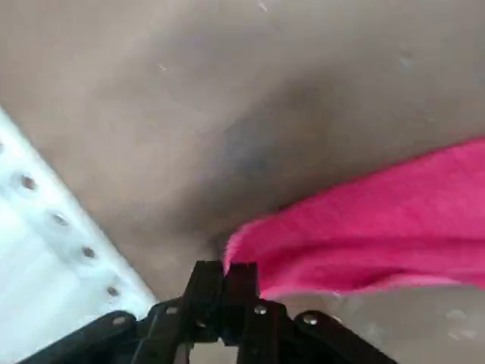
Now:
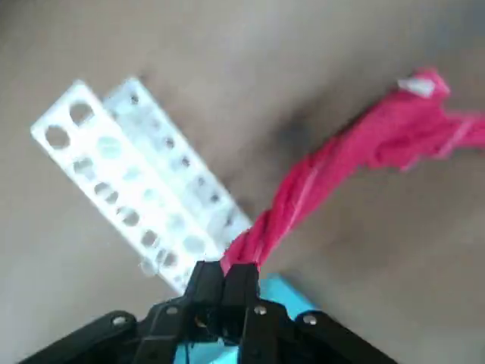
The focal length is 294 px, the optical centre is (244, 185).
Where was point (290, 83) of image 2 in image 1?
[252, 51]
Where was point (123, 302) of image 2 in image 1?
out of view
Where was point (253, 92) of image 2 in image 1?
[171, 58]
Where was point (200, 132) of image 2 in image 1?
[58, 129]
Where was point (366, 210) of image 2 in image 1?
[361, 302]
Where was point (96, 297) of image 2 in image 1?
out of view
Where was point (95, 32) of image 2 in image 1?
out of view
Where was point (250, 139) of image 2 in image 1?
[161, 156]
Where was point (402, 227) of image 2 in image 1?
[414, 332]
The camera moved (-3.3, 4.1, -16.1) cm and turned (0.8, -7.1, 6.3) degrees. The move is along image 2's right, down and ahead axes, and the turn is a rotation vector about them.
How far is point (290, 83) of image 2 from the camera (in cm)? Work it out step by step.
Match in image 1: (252, 51)
Lens distortion: small
Corrected for the turn = (252, 51) rotated by (-0.8, 7.1, -6.3) degrees = (274, 53)
Shift in y = 53 - 83 = -30 px
Pixels from centre = 53 - 185 = -132 px
Depth = (focal length · move down - pixels from centre · move ahead) / shift = (294 · 4.1 - (-132) · (-16.1)) / (-30) = (1205.4 - 2125.2) / (-30) = -919.8 / (-30) = 30.7 cm
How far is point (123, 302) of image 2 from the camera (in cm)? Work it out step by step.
Match in image 1: out of view, so can't triangulate
Depth by eye ≈ 45.2 cm
